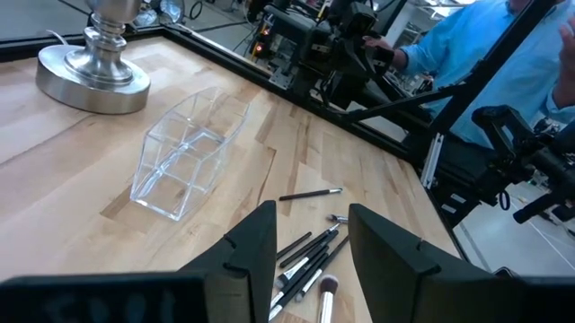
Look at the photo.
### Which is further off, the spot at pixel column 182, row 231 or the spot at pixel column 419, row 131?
The spot at pixel column 419, row 131.

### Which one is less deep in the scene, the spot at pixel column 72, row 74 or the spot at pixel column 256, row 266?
The spot at pixel column 256, row 266.

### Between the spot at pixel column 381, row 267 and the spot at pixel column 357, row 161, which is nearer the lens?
The spot at pixel column 381, row 267.

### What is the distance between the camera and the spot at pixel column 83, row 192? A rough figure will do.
240 mm.

